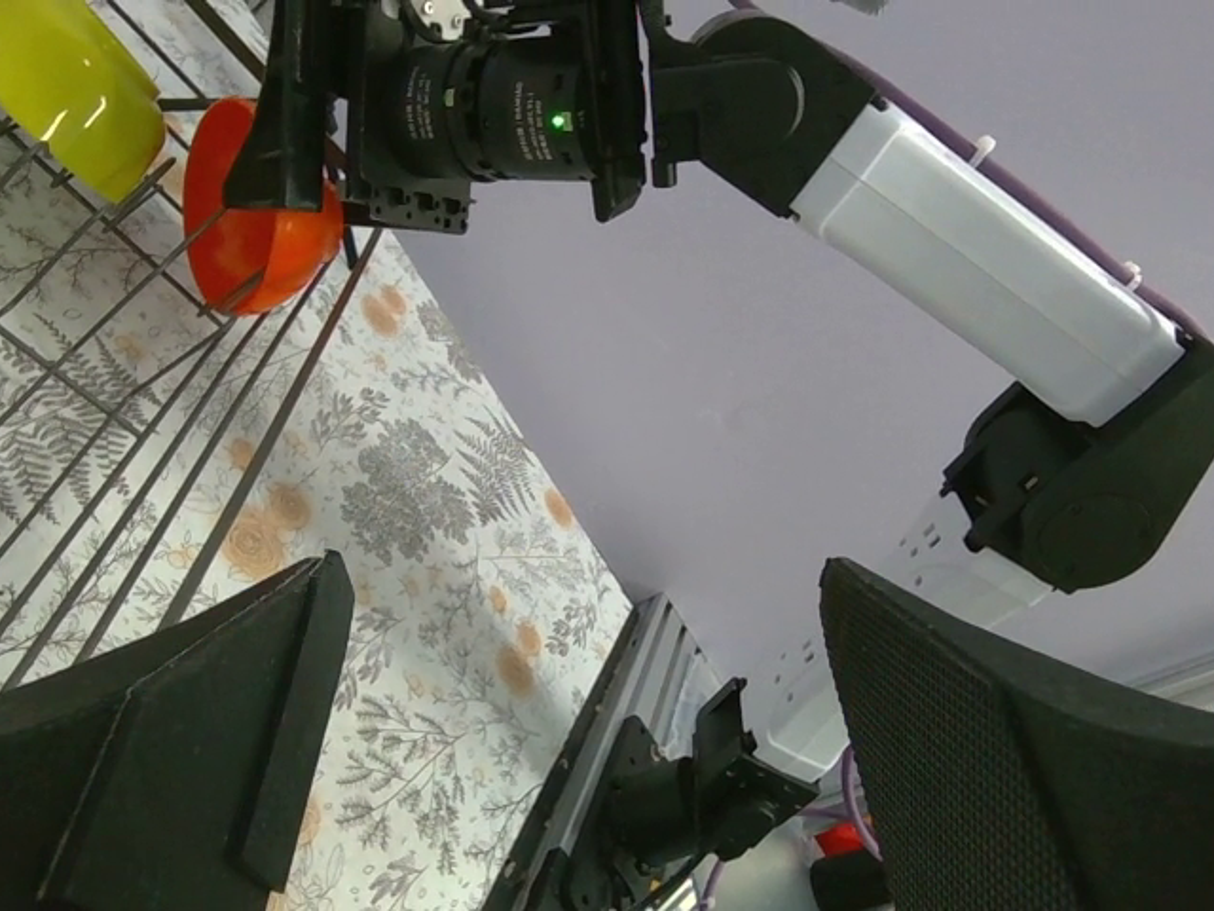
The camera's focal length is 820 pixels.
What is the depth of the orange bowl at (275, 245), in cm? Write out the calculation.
Actual size ~ 9.4 cm
Edges: (186, 157), (306, 283)
Size in pixels = sqrt((306 - 186)**2 + (283 - 157)**2) = 174 px
Distance from the camera = focal length * actual size / size in pixels = 820 * 9.4 / 174 = 44.3 cm
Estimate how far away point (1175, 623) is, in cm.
75.2
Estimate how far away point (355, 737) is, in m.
0.429
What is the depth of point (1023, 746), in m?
0.078
